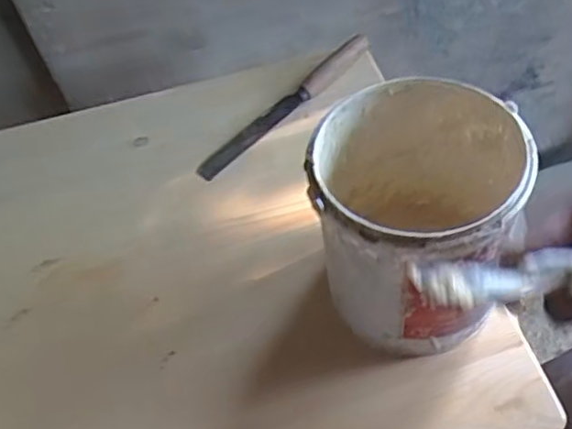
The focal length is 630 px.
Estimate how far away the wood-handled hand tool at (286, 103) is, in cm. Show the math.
Edge pixels: (201, 178), (367, 38)
Real size parallel to the image plane ≈ 27.6 cm
Size in the image = sqrt((367 - 201)^2 + (178 - 38)^2) = 217 px
Depth = focal length * real size / size in the image = 630 * 27.6 / 217 = 80.1 cm
